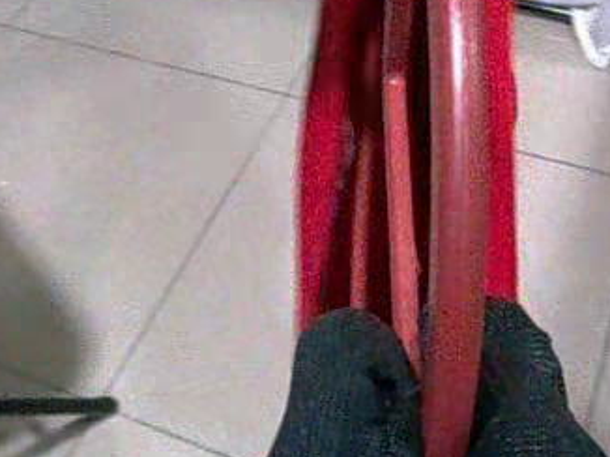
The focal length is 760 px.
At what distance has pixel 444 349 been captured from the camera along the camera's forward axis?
2.59 inches

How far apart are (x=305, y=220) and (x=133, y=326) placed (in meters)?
0.847

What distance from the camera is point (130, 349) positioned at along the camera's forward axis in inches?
37.55

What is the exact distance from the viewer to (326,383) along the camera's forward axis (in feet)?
0.227

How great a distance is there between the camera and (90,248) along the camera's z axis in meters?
1.038

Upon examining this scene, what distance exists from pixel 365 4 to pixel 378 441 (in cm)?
10.9

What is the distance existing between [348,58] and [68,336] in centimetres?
89.6

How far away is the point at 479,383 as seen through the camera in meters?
0.071

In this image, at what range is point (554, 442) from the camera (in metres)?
0.062

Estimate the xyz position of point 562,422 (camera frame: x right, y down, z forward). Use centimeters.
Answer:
(2.3, 1.7, 6.5)

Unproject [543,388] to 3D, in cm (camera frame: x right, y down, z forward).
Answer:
(2.3, 1.5, 6.9)

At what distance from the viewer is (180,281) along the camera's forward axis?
0.998m

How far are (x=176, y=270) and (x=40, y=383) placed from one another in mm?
217

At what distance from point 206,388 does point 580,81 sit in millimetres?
673

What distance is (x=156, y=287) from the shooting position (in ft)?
3.256

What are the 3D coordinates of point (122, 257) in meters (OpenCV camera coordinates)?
(-0.243, 0.040, 1.024)

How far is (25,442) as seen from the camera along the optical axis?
35.80 inches

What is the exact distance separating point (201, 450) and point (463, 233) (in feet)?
2.797
